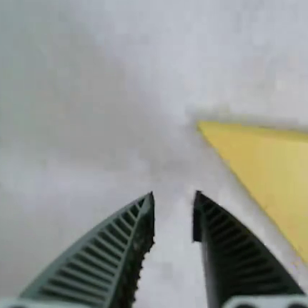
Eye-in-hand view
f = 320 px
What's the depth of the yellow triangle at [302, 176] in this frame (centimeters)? around 11.8 cm
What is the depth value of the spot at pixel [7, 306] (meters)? around 0.075 m
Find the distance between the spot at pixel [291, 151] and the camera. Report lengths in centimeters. around 11.4 cm
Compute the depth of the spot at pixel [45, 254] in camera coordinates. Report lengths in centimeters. around 15.1 cm
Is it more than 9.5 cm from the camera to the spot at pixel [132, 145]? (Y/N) Y
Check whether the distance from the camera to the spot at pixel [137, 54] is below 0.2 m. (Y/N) Y
